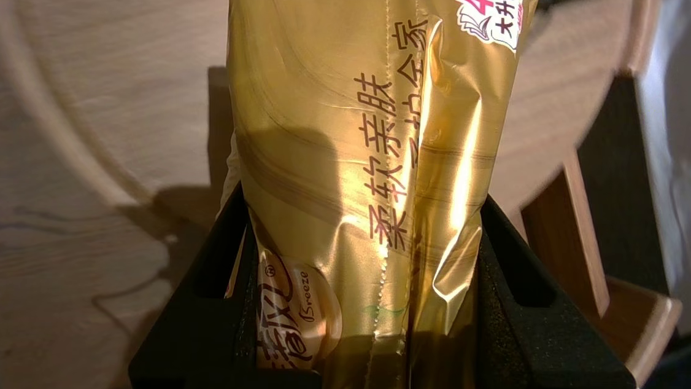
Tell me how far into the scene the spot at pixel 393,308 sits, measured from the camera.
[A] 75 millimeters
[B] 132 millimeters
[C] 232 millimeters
A
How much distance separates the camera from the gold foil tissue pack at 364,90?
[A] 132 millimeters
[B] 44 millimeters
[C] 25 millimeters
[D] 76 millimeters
D
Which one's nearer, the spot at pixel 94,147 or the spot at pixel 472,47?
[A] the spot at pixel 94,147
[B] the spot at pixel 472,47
B
